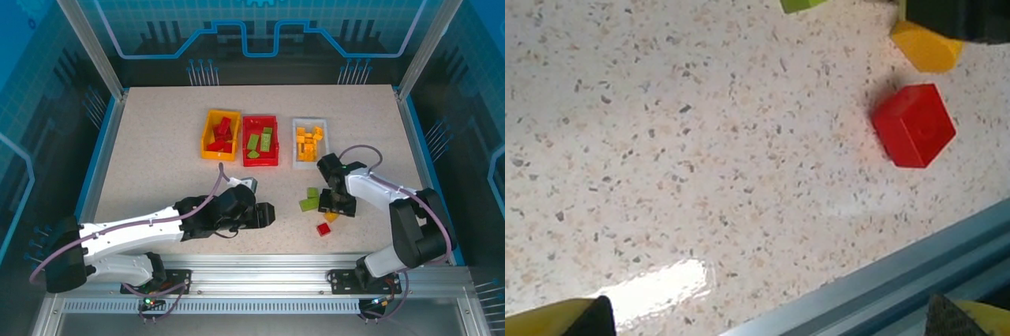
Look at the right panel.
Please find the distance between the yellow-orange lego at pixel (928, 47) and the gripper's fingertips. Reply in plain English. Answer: 23.7 cm, roughly.
